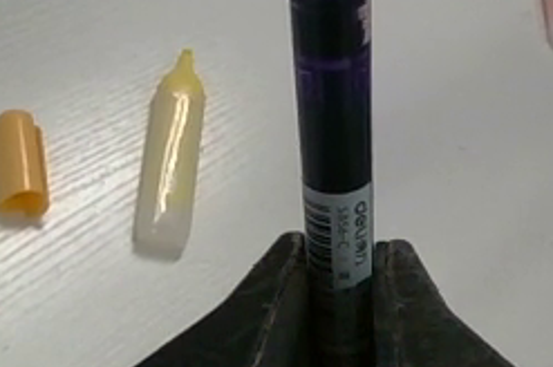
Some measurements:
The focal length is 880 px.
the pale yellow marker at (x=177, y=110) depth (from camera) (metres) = 0.416
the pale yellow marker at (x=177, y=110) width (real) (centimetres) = 2.4
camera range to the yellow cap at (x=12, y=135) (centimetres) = 36.6
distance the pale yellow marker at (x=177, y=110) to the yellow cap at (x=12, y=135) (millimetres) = 78
